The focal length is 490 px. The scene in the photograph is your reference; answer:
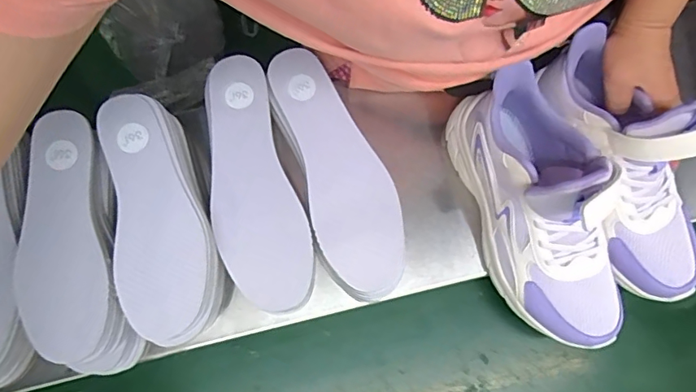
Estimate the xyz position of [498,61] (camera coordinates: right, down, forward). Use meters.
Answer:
(0.112, -0.101, 0.367)

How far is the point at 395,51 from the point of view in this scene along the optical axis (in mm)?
289

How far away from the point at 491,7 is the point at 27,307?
41.5cm

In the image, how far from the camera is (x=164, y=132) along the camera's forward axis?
1.408 ft

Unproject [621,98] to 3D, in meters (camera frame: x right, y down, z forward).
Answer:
(0.236, -0.084, 0.422)

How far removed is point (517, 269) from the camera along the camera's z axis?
438mm

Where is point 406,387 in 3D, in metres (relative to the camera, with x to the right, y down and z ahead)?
(0.056, 0.186, 0.475)

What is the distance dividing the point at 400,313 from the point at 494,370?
0.108 m

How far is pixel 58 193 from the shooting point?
16.73 inches

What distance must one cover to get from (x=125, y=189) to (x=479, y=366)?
0.367 m

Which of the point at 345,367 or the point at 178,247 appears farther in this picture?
the point at 345,367

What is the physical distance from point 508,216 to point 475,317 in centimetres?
11.8

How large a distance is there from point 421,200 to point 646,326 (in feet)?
0.836

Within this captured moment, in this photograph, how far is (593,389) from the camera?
478 mm

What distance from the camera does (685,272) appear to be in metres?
0.430

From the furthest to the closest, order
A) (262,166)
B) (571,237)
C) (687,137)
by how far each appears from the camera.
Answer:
(262,166) > (571,237) > (687,137)

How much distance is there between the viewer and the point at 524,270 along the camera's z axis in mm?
434

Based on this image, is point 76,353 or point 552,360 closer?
point 76,353

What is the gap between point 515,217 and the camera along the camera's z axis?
424 millimetres

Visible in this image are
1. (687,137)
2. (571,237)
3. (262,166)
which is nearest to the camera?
(687,137)

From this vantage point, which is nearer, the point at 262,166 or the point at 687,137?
the point at 687,137

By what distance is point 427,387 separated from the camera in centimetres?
47.7

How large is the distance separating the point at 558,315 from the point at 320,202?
231 mm
